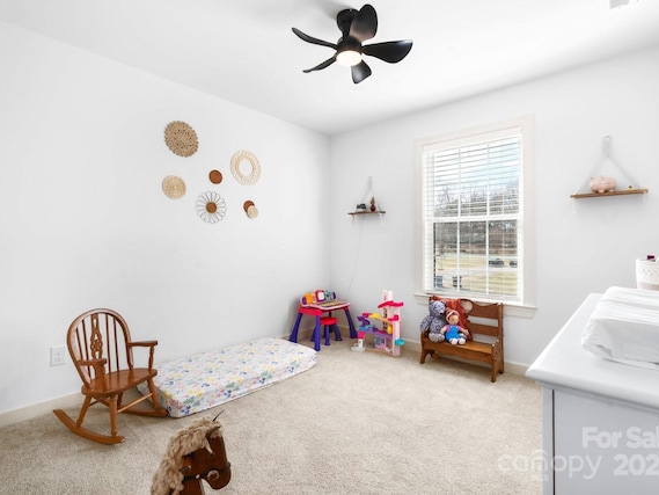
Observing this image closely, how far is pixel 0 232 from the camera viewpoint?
2200 mm

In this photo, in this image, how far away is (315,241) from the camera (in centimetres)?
436

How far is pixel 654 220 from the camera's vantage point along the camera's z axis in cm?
242

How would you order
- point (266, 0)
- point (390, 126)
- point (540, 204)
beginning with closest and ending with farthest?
point (266, 0)
point (540, 204)
point (390, 126)

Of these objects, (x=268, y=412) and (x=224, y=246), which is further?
(x=224, y=246)

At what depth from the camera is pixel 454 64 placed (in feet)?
8.76

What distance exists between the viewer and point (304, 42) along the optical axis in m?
2.39

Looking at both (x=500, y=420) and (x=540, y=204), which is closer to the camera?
(x=500, y=420)

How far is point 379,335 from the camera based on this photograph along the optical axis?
12.1 feet

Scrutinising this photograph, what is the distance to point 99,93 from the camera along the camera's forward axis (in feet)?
8.51

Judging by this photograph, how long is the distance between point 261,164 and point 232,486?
2973 millimetres

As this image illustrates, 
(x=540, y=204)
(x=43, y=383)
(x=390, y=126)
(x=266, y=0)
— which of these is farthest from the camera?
(x=390, y=126)

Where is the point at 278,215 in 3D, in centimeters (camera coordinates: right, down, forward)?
(-59, -38, 392)

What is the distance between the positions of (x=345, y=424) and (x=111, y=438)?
141cm

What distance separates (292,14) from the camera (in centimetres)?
210

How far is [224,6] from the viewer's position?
2042 millimetres

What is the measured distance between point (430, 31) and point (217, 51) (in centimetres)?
155

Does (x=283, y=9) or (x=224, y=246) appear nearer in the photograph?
(x=283, y=9)

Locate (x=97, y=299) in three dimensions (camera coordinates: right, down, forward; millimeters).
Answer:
(-1790, 403, 2602)

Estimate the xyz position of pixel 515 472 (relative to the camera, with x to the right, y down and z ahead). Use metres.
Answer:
(0.97, 1.16, 1.73)

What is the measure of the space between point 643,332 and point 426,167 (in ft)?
10.5

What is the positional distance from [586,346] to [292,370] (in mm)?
2655

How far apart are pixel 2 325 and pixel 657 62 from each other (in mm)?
4880
